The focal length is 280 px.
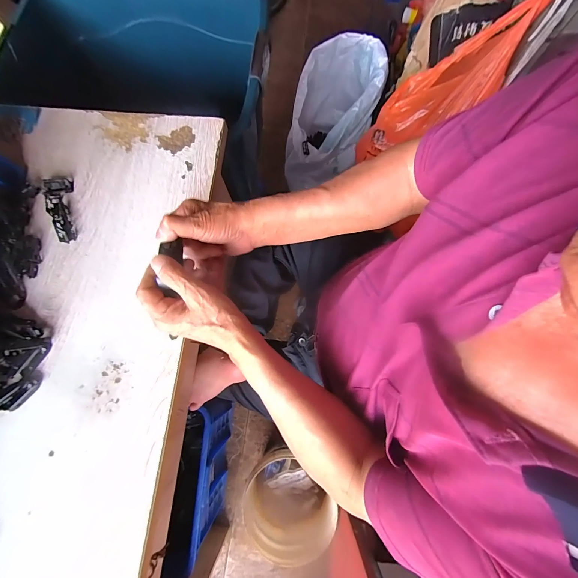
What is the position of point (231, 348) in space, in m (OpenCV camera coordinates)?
(-0.064, 0.065, 0.312)

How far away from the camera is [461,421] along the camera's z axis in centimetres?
17.2

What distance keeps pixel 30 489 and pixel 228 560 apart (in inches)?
37.04

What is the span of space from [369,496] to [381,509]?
0.058 feet

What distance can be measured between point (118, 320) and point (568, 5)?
0.70 metres

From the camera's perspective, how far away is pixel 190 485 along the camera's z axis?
0.85m

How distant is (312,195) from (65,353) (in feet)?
1.26

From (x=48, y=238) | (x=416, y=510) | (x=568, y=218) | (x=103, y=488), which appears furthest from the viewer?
(x=48, y=238)

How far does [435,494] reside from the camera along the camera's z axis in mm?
218

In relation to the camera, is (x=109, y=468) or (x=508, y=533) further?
(x=109, y=468)

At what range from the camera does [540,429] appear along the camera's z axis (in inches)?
6.13

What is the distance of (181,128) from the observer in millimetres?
459

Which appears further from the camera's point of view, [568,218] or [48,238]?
[48,238]

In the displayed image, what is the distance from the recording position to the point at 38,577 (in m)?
0.32

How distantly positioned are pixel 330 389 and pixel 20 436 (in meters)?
0.40

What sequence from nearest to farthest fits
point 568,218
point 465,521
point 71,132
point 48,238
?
point 568,218 → point 465,521 → point 48,238 → point 71,132

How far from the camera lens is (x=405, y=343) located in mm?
265

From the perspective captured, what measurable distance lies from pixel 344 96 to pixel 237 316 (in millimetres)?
1010

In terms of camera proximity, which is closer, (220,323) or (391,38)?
(220,323)

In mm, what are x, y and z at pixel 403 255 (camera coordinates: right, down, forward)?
(117, -34, 290)

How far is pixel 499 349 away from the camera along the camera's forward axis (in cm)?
18.0

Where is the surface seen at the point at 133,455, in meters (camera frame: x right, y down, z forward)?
(-0.191, 0.206, 0.351)

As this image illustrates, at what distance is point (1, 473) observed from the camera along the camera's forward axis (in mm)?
348
